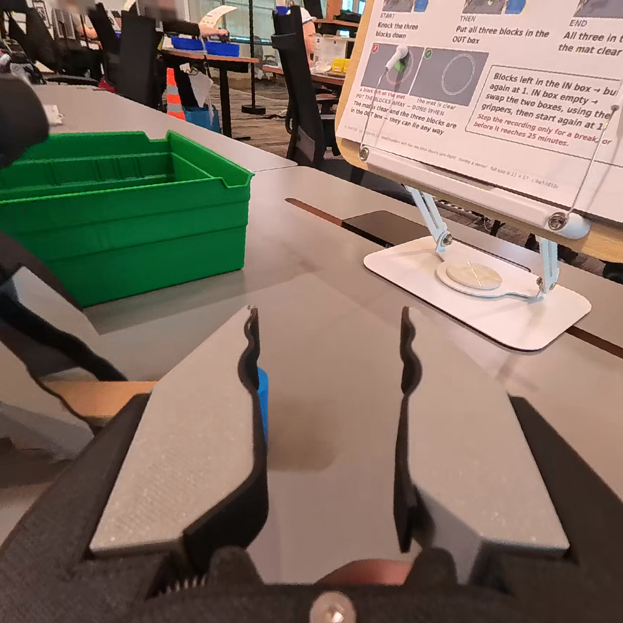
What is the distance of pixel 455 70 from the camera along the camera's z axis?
0.34m

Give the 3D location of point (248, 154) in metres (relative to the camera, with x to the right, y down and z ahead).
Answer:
(-0.134, -0.332, 0.897)

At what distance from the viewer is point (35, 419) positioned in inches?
7.68

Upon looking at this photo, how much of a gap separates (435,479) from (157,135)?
1.08 m

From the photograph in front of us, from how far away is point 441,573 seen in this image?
5.3 centimetres

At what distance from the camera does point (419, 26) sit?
0.36 m

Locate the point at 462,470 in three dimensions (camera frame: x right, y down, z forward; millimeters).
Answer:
(29, 30, 70)

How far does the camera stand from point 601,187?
0.26 m

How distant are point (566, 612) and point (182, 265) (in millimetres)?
396

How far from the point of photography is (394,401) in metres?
0.29

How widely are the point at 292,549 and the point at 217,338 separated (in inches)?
5.55

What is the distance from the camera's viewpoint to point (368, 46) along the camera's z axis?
0.40 meters

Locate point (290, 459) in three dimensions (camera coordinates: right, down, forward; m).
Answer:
(-0.013, 0.094, 0.239)

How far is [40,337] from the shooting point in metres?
0.23

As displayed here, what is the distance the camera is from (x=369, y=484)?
22.6 centimetres
